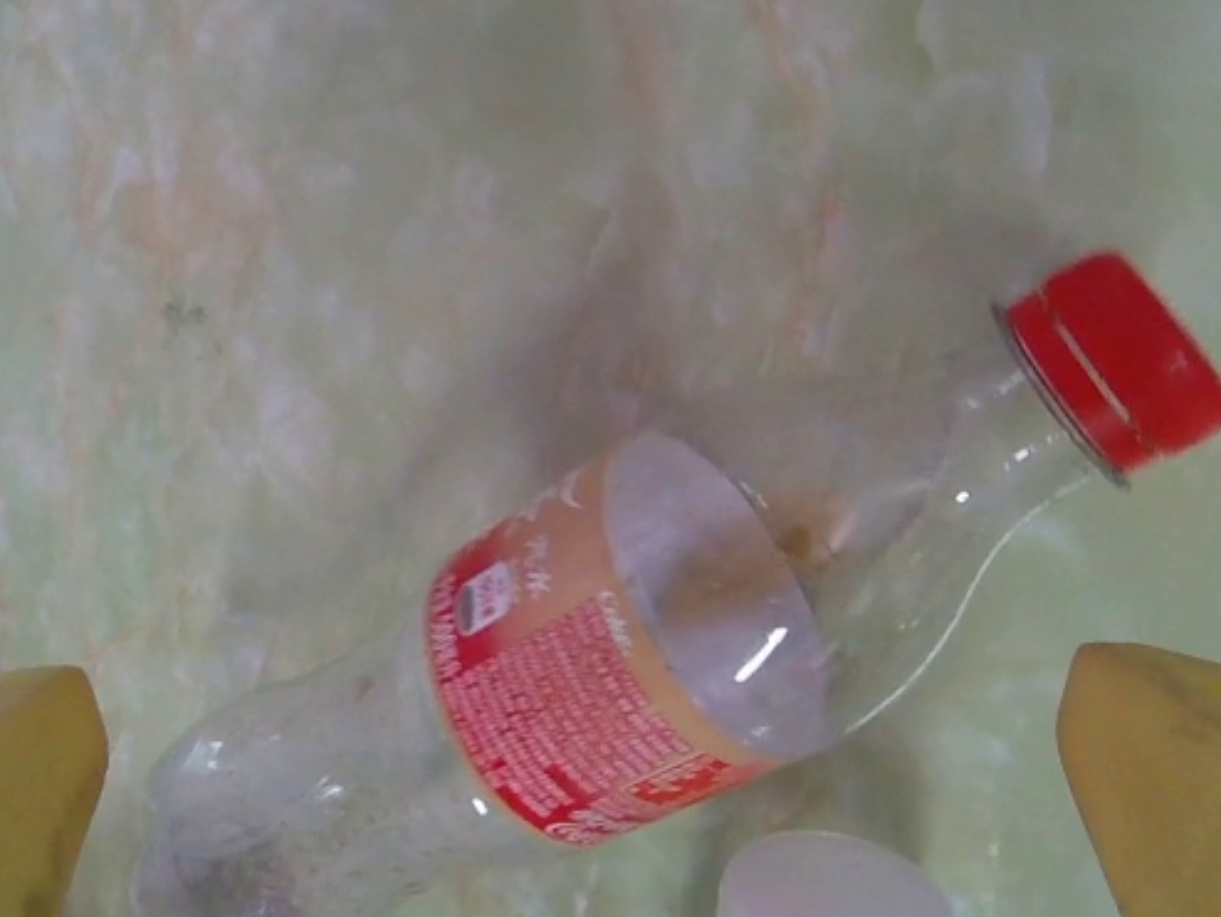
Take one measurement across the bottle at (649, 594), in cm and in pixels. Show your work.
Actual size ≈ 5.7 cm
Endpoints: (577, 470), (755, 775)
Size in pixels = √((755 - 577)² + (775 - 470)²) = 353 px
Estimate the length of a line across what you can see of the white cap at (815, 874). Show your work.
Actual size ≈ 3.7 cm
Endpoints: (722, 874), (925, 874)
Size in pixels = 925 - 722 = 203 px
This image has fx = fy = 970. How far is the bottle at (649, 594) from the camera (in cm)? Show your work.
Depth = focal length × actual size / size in pixels = 970 × 5.7 / 353 = 15.7 cm
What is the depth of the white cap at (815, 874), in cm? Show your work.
Depth = focal length × actual size / size in pixels = 970 × 3.7 / 203 = 17.7 cm
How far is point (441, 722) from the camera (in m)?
0.17
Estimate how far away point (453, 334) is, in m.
0.24
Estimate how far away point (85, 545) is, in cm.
31.8
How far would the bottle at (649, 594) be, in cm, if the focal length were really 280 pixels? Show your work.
Depth = focal length × actual size / size in pixels = 280 × 5.7 / 353 = 4.5 cm
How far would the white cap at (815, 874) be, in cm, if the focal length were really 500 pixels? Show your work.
Depth = focal length × actual size / size in pixels = 500 × 3.7 / 203 = 9.1 cm
